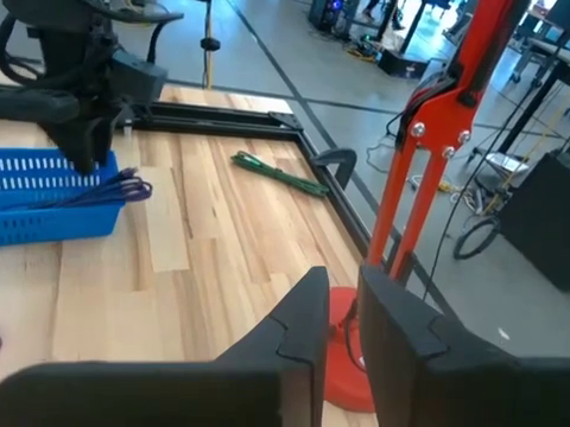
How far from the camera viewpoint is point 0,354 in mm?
349

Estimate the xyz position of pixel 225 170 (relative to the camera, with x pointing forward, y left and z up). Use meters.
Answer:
(0.645, 0.098, 0.071)

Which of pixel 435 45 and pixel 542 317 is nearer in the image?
pixel 542 317

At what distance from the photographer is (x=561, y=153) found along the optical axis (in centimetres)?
214.5

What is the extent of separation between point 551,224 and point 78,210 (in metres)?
2.466

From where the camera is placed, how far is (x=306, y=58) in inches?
158.40

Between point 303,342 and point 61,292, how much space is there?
41.9 cm

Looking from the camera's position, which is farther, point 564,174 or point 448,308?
point 564,174

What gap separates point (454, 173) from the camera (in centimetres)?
289.7

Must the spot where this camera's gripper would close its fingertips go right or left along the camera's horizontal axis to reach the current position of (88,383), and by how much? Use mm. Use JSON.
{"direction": "left", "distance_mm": 35}

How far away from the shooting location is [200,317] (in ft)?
1.403

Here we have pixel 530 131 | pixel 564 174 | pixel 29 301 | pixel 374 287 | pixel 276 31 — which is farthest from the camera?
pixel 276 31

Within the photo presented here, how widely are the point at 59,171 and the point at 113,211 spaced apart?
11.3 cm

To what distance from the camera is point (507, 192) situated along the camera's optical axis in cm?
257.3

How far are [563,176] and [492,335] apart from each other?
41.13 inches

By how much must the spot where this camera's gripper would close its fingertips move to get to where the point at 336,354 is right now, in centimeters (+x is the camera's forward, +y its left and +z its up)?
(29.6, -3.7, -13.0)

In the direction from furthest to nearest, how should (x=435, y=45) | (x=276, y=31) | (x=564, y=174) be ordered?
(x=435, y=45)
(x=276, y=31)
(x=564, y=174)

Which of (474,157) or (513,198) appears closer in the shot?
(513,198)

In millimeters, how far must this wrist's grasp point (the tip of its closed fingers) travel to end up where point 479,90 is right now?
189

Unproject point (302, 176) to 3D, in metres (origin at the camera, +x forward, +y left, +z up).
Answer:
(0.696, -0.032, 0.067)

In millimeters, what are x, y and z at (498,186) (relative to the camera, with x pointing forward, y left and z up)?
(2566, -1478, 185)

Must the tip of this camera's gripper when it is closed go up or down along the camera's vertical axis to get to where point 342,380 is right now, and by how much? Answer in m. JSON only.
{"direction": "down", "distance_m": 0.151}

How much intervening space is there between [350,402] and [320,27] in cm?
530.3

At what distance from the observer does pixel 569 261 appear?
2.071 m

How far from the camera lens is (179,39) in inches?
134.04

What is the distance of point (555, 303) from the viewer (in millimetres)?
2005

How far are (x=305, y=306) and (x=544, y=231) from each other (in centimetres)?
259.9
